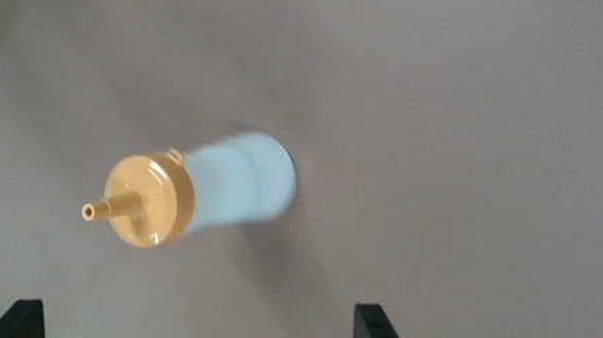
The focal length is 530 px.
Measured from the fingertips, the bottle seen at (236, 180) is 19 cm away.
